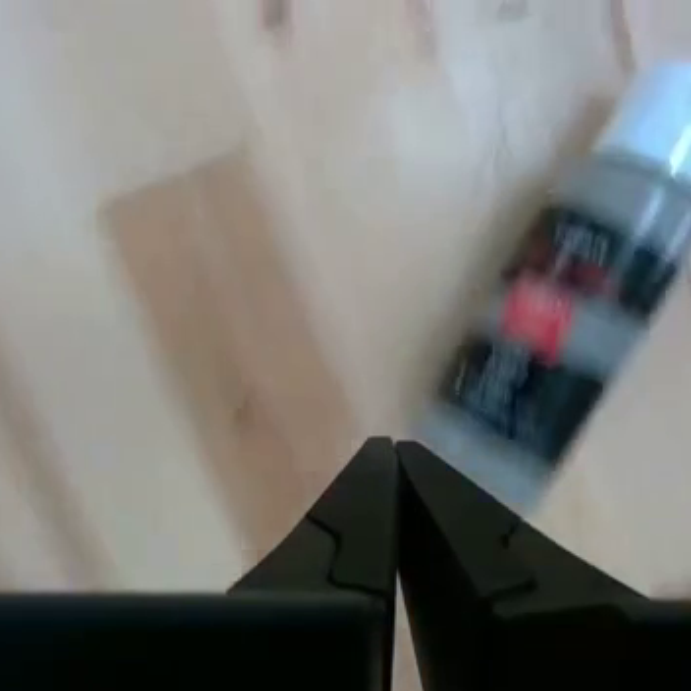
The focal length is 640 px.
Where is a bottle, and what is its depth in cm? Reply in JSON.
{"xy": [584, 285], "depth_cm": 13.4}
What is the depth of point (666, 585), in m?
0.178
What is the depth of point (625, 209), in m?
0.132
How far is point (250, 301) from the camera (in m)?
0.156
